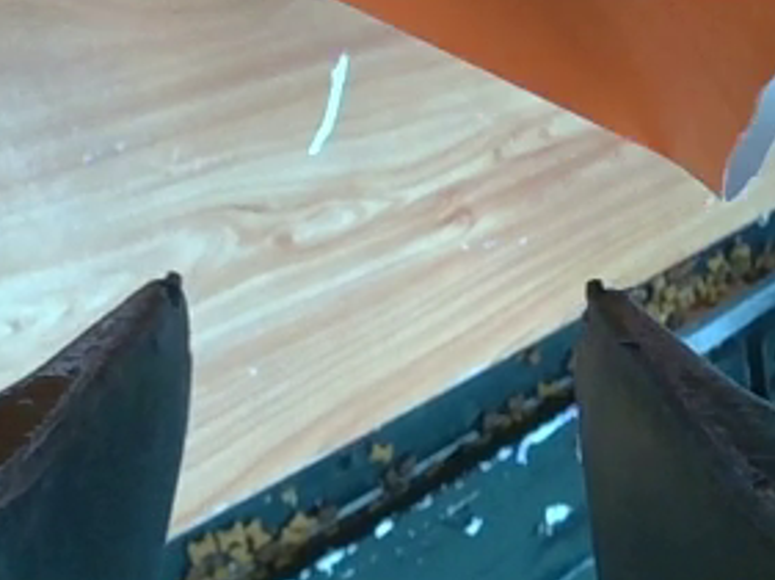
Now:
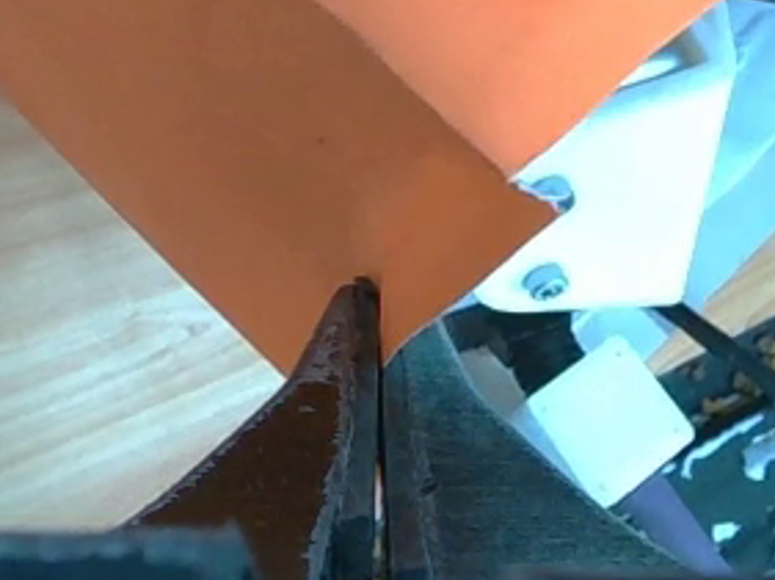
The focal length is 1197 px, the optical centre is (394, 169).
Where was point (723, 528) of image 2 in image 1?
[555, 510]
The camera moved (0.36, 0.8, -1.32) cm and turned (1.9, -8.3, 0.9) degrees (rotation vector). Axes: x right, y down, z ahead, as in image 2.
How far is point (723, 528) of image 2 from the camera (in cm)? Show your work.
In image 1: (555, 510)
Lens distortion: small
Without the rotation = (555, 510) rotated by (-1.9, 8.3, -0.9) degrees = (745, 561)
Shift in y = 561 − 528 = 33 px
Pixels from centre = 561 − 169 = 392 px
Depth = (focal length × move down − pixels from centre × move ahead) ÷ shift = (1197 × 0.8 − 392 × (-1.32)) ÷ 33 = (957.6 − (-517.44)) ÷ 33 = 1475.04 ÷ 33 = 44.7 cm
